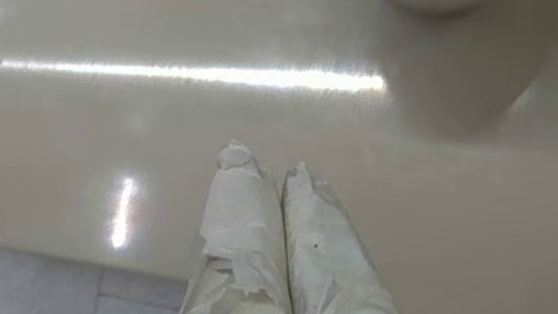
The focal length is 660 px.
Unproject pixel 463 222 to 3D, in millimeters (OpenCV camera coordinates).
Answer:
(56, 20, 207)

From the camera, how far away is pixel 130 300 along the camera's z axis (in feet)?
3.989

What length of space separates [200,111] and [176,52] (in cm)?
2.6

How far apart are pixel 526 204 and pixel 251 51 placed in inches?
4.10

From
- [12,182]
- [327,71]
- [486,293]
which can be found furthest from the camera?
[12,182]

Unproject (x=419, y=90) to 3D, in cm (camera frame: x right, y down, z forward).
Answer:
(4.4, -2.0, 21.9)

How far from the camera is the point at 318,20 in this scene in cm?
23.4

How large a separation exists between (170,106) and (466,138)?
4.10 inches

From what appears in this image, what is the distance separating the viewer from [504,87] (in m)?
0.211

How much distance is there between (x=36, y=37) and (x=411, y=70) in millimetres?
151

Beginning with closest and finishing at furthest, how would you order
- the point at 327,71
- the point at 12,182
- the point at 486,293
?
the point at 486,293 < the point at 327,71 < the point at 12,182

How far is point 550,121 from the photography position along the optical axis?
20.5 centimetres

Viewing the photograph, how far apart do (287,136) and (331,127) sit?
0.015 metres

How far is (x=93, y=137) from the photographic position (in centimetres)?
25.3

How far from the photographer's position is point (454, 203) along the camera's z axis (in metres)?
0.209

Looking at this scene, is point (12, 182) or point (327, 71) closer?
point (327, 71)

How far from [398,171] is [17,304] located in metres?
1.239

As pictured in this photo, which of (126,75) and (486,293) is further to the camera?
(126,75)

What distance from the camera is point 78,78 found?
26.0cm

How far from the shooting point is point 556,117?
0.205 meters

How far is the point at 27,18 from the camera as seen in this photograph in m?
0.274

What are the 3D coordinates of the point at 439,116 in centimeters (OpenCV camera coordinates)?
(5.0, -1.2, 21.5)
